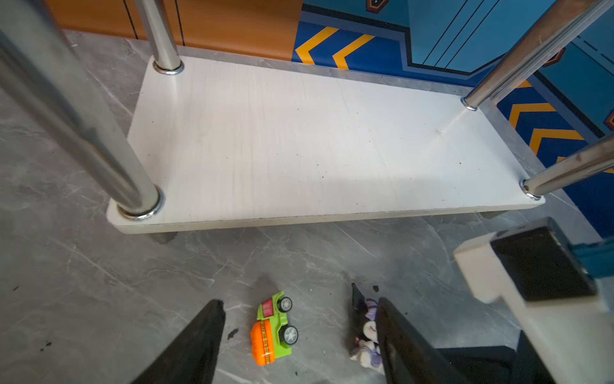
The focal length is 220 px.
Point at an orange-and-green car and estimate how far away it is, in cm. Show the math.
Location: (273, 335)
Opposite edges: (250, 332), (289, 325)
Size in pixels = sqrt((289 - 250)^2 + (332 - 325)^2) = 40 px
Actual size ≈ 3.2 cm
Depth = focal length * actual size / size in pixels = 220 * 3.2 / 40 = 17.6 cm
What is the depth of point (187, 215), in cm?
17.1
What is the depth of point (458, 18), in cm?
44.5
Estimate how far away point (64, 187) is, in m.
0.22
